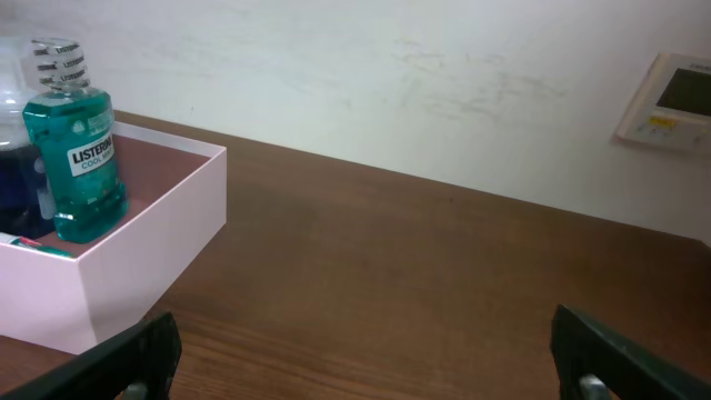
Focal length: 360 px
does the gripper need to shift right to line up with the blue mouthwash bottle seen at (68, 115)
No
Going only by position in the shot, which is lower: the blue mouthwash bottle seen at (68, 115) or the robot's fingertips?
The robot's fingertips
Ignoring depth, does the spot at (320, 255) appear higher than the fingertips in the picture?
Yes
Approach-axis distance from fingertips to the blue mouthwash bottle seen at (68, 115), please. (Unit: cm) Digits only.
22
